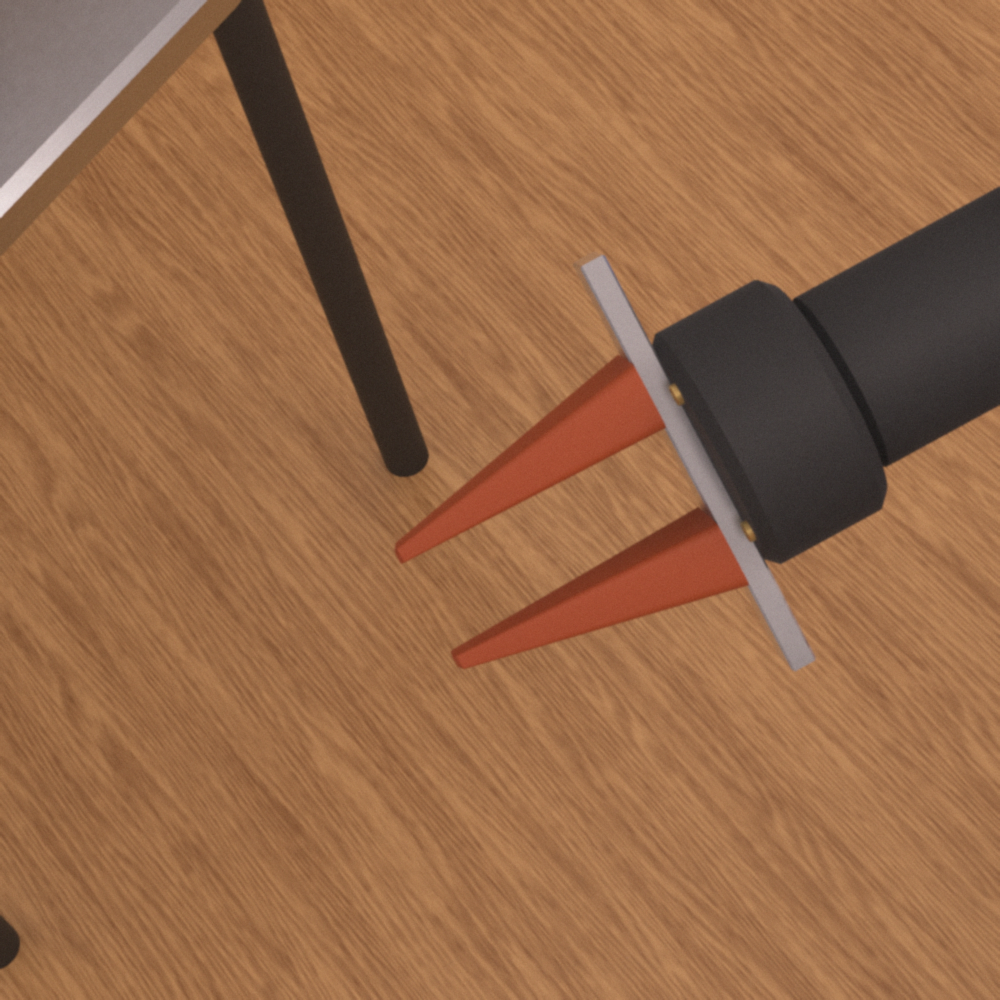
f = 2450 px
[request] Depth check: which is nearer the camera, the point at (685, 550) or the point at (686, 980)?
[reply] the point at (685, 550)
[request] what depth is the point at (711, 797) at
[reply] 4.5 ft
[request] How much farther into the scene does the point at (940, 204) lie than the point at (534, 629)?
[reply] 3.3 ft
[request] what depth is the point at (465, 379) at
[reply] 5.0 ft
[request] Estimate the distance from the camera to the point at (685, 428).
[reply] 1.7 ft
